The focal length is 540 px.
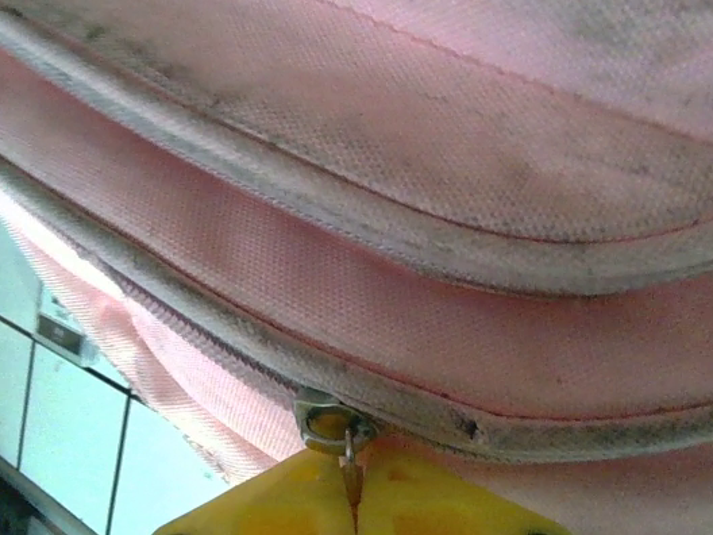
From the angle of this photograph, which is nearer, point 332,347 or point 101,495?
point 332,347

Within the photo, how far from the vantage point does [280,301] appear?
0.274 ft

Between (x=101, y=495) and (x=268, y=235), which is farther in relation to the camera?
(x=101, y=495)

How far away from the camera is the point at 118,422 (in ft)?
1.014

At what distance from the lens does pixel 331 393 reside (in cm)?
8.3

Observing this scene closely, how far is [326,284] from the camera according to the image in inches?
3.30

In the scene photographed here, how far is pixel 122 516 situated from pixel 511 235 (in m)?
0.324

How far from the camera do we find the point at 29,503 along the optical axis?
35.7cm

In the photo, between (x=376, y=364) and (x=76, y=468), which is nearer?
(x=376, y=364)

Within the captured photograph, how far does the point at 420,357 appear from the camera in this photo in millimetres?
79

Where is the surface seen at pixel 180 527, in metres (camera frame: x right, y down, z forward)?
(-0.022, 0.032, 0.064)

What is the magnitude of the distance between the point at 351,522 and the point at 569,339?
0.040 meters

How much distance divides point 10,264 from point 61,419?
0.378ft

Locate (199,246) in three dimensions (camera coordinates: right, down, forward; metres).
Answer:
(-0.026, -0.003, 0.088)

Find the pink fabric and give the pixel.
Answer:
(451, 153)

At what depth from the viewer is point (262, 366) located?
8.6 cm

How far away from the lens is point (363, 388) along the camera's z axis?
0.079 m

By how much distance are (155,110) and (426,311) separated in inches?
2.21
